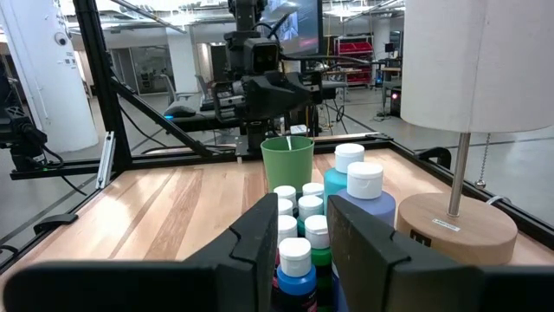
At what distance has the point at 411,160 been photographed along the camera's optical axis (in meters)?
0.689

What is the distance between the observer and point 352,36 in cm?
495.5

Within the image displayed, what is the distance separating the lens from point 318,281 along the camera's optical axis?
0.265m

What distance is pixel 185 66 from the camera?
4.493 metres

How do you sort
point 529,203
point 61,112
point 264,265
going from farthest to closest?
1. point 61,112
2. point 529,203
3. point 264,265

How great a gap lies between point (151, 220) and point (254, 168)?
0.908 feet

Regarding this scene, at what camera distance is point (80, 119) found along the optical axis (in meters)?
3.364

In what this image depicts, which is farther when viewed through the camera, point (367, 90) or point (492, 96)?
point (367, 90)

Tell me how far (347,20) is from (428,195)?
5.255 meters

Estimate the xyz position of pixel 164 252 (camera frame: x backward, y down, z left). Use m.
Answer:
(-0.395, 0.135, 0.161)

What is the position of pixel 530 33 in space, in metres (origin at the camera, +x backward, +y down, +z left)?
(-0.251, -0.112, -0.228)

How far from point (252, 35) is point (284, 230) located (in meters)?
0.351

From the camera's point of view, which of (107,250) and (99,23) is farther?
(99,23)

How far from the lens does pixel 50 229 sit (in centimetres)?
49.2

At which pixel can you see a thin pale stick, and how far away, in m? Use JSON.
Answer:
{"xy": [288, 142], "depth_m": 0.482}

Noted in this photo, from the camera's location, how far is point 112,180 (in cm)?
67.8

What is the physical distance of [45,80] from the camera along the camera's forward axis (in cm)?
308.8

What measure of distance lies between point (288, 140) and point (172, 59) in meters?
4.595
